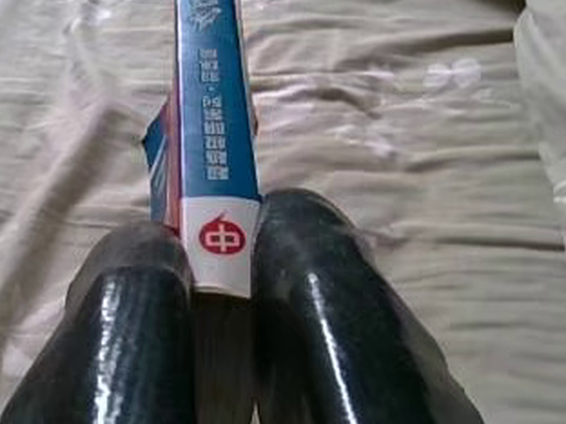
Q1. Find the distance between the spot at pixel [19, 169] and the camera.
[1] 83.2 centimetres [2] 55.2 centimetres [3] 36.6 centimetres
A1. 2

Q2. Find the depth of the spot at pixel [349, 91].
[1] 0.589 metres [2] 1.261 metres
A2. 1

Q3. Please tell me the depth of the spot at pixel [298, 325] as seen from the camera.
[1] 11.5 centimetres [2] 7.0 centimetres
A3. 2

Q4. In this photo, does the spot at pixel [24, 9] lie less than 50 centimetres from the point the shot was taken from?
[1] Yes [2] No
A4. 2

